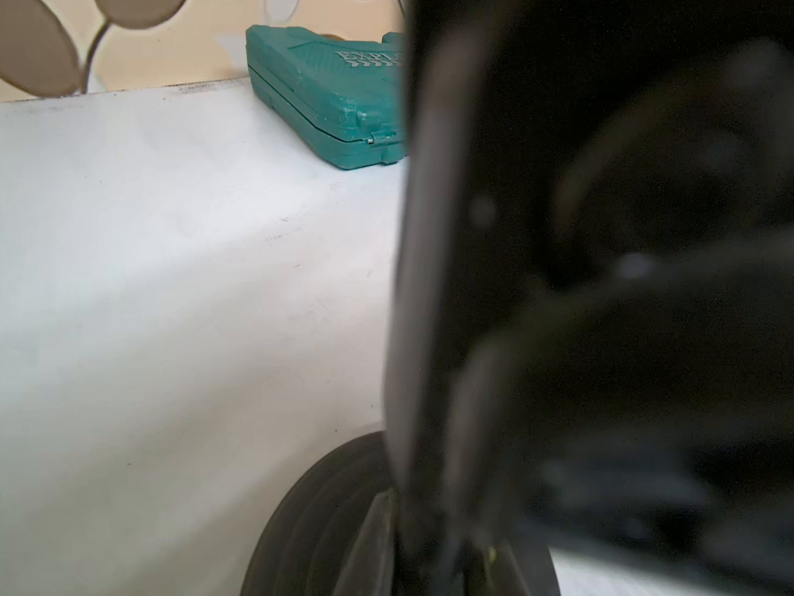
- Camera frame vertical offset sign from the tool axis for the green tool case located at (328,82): Up.
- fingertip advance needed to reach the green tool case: 11.2 inches.
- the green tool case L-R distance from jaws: 3.4 inches left.
